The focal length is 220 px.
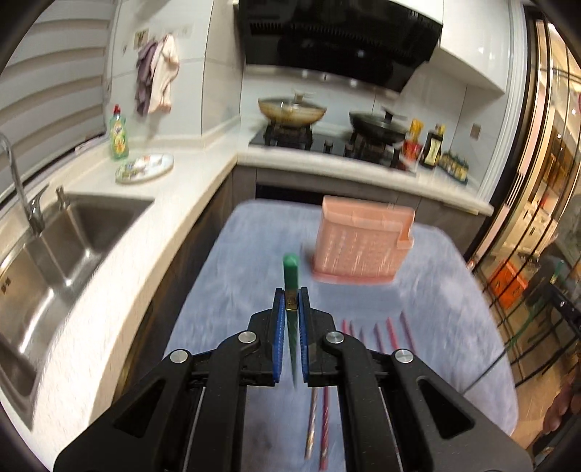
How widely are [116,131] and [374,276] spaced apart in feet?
3.190

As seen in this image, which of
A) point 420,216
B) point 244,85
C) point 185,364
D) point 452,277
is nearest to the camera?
point 185,364

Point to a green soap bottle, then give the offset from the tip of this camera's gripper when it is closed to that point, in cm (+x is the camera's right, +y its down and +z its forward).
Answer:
[119,133], offset (-65.2, -42.5, 46.3)

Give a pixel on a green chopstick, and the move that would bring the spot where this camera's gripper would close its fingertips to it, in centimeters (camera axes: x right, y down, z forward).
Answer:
(290, 272), offset (0.0, -1.7, -2.4)

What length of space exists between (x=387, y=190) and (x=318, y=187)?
0.290 m

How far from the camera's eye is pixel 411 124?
1159 millimetres

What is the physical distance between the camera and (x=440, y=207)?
0.877m

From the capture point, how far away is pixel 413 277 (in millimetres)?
458

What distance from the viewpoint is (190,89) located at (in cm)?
61.7

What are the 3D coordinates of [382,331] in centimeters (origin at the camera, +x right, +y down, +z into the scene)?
(16.1, 17.0, 34.7)

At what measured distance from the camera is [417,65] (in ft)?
2.436

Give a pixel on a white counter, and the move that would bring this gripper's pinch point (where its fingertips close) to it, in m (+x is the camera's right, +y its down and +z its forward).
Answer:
[152,225], offset (-0.280, -0.056, 0.259)

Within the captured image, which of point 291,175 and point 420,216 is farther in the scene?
point 420,216

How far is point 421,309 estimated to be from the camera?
1.270ft

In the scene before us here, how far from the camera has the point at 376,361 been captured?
65mm

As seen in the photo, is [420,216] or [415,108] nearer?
[420,216]

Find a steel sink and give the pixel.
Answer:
[61,232]

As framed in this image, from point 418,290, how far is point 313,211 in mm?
354

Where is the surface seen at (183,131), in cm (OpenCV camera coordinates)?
(-41.3, -39.8, 71.9)

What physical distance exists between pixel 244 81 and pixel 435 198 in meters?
1.200

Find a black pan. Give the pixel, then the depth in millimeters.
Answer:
[378,125], 846 millimeters

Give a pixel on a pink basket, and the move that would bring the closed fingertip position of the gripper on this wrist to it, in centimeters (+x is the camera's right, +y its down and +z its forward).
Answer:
(359, 243), offset (11.8, -2.2, 24.2)

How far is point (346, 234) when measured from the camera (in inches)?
14.32
